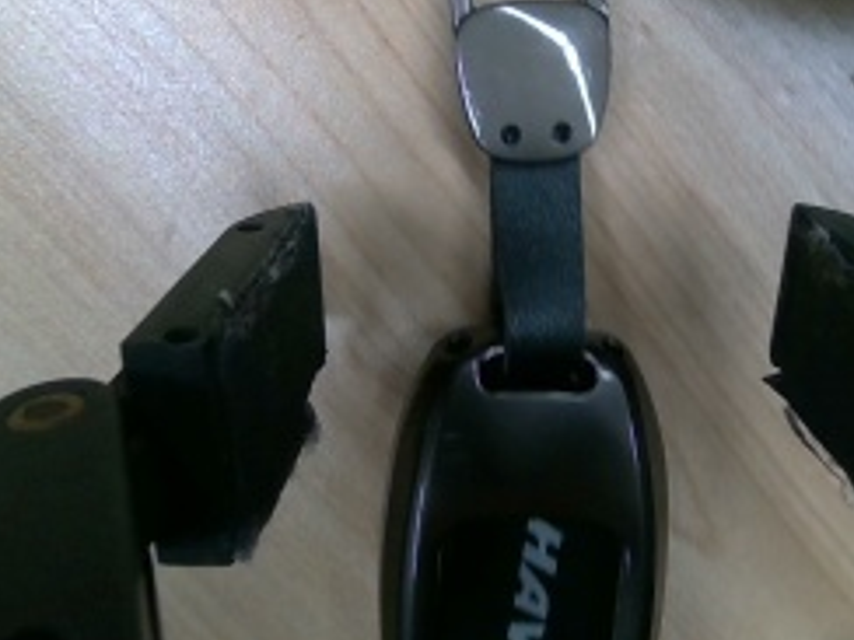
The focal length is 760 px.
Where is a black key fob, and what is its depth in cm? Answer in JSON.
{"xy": [523, 554], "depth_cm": 9.0}
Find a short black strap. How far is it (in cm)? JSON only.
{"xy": [533, 187], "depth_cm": 9.2}
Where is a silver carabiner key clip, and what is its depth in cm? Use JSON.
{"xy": [530, 43], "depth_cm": 9.9}
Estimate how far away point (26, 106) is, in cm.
10.7
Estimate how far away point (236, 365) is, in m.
0.068
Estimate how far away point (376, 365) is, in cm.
11.6
